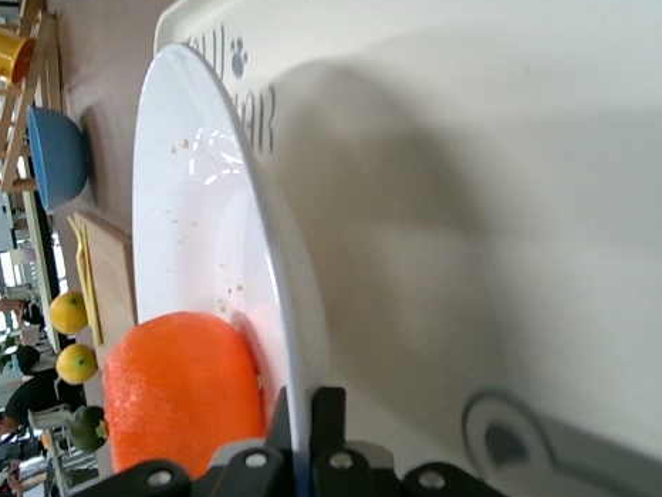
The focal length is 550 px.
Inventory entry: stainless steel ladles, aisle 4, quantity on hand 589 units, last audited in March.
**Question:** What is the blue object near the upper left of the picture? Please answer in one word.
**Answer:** Bowl

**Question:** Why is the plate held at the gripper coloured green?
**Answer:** It is white, not green.

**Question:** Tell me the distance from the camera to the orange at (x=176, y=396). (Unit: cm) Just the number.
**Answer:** 20.9

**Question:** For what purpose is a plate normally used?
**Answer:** Serving or holding food.

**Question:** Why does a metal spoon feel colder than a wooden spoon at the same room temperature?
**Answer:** Metal conducts heat away from the hand more quickly than wood does.

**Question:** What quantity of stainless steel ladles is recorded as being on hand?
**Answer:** 589 units

